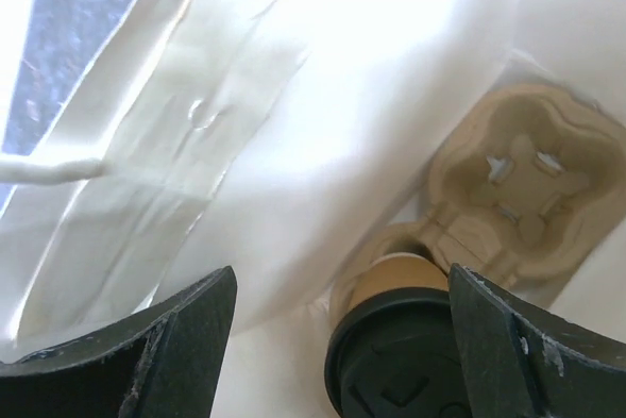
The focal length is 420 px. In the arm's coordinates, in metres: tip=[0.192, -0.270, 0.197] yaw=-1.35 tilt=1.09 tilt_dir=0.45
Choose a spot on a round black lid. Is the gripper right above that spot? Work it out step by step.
Round black lid: pixel (395, 387)
Where the gripper would land: (383, 280)
Error right in the picture ≈ 0.007 m
Error up in the picture ≈ -0.046 m
Picture right, in the arm's axes = (cos(yaw), sin(yaw)) = (cos(-1.35), sin(-1.35)) = (0.219, -0.976)
Picture up, in the arm's axes = (-sin(yaw), cos(yaw)) = (0.976, 0.219)
Move = error right * picture right + error up * picture up = 0.007 * (0.219, -0.976) + (-0.046) * (0.976, 0.219) = (-0.043, -0.017) m
Goal = tip + move = (0.192, -0.270) + (-0.043, -0.017) = (0.149, -0.287) m
Distance to move = sqrt((-0.043)^2 + (-0.017)^2) = 0.046 m
Lined up (within 0.02 m)? 0.046 >= 0.02, so no
